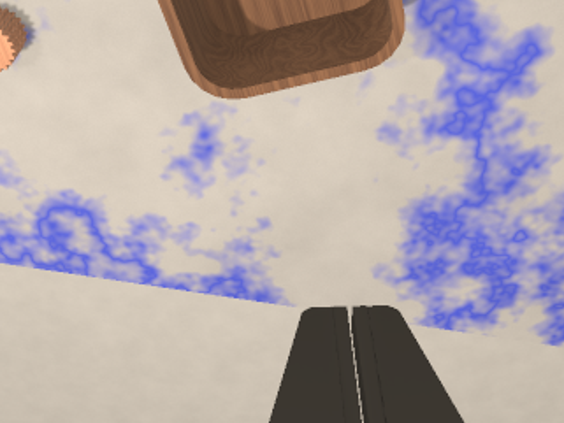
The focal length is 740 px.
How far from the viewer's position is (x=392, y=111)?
37.4 centimetres

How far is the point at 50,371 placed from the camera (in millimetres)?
1615

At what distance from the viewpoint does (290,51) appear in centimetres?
32.0

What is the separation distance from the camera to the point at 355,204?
0.412 m

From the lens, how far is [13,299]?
58.15 inches

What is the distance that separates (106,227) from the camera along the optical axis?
42.6 centimetres
